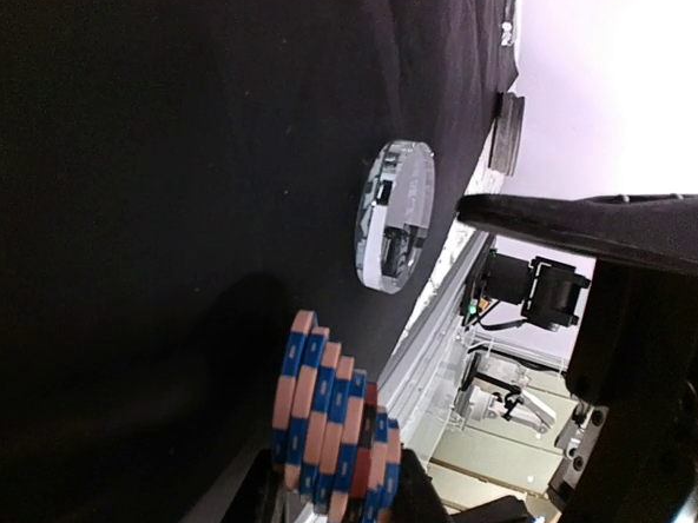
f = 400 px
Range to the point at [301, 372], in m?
0.074

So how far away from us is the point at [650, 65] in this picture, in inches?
18.3

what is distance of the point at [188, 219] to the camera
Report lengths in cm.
6.4

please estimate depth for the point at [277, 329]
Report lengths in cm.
10.0

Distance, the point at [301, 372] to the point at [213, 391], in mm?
24

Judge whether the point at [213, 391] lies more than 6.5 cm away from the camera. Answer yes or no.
Yes.

